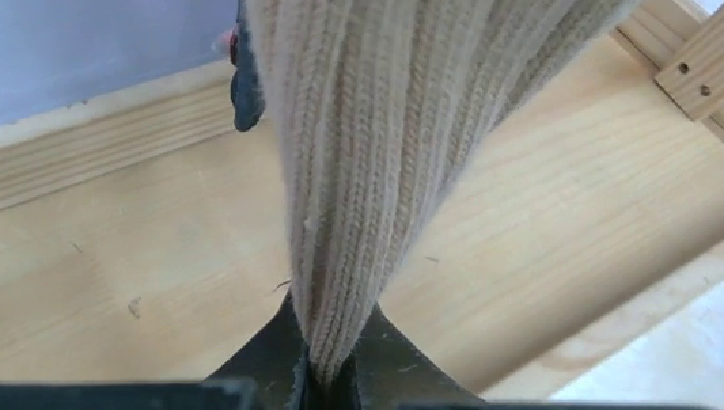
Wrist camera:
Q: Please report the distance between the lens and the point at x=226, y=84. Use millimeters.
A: Approx. 326 millimeters.
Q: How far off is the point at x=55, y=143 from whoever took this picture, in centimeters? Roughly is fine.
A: Approx. 29 centimeters.
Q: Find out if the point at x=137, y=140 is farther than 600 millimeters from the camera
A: Nope.
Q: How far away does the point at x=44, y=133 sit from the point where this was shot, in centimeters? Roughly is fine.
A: Approx. 28 centimeters.
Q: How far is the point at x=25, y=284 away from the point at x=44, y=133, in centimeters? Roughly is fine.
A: Approx. 8 centimeters.
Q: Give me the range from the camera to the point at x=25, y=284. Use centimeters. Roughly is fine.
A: Approx. 28 centimeters.
